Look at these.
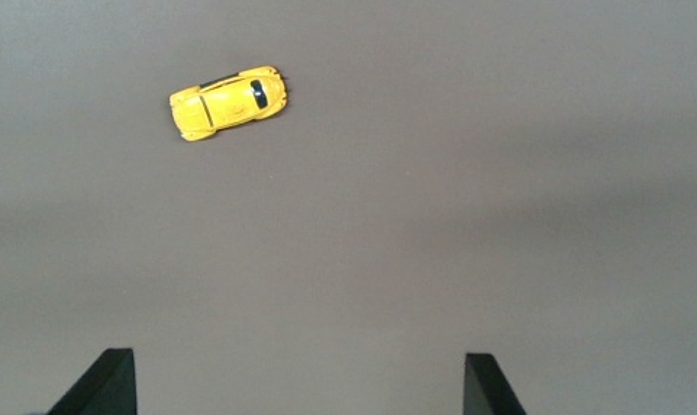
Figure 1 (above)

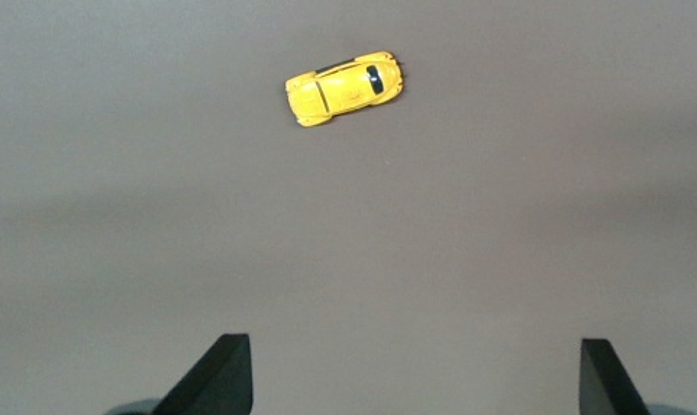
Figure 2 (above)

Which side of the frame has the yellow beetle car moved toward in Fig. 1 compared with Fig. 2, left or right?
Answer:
left
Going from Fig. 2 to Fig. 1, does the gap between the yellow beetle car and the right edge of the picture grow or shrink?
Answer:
grow
